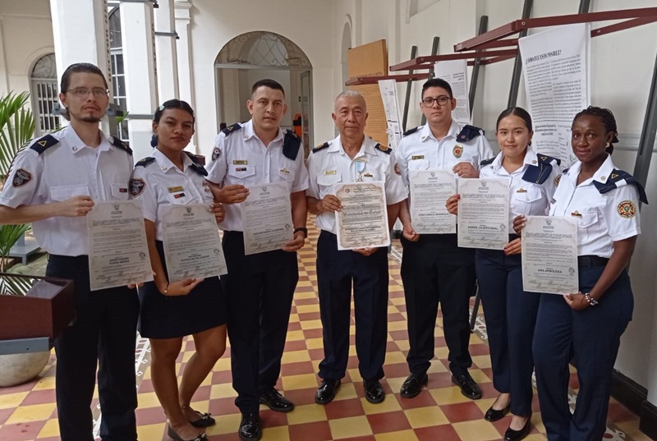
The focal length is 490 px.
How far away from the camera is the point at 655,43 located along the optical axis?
7.90 feet

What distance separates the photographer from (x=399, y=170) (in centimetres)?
268

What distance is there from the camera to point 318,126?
10.6m

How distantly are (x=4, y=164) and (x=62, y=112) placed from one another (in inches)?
37.3

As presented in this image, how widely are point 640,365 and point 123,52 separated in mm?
5785

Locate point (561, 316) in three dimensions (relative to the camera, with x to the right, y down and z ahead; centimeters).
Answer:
(97, 40, 203)

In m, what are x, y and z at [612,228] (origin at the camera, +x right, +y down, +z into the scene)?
(1.09, 0.03, 1.87)

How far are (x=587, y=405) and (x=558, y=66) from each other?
163 cm

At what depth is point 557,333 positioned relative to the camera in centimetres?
204

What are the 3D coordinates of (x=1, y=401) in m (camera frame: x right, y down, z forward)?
(-1.91, 1.06, 2.83)

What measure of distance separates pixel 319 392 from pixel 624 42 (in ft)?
8.36

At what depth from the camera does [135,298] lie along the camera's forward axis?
206cm

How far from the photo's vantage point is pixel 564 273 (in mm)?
1979

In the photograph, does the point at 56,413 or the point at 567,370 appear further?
the point at 56,413

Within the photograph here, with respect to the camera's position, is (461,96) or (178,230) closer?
(178,230)

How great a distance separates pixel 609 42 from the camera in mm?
2738

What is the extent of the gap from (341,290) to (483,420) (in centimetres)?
101

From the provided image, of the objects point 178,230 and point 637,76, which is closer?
point 178,230

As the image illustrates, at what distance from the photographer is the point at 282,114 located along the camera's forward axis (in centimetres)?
237

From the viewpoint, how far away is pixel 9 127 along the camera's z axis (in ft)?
8.34

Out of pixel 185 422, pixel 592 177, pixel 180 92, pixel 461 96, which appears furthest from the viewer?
pixel 180 92

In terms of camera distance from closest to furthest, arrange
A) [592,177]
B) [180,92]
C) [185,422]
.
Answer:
[592,177] < [185,422] < [180,92]

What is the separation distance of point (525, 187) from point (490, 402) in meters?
1.26
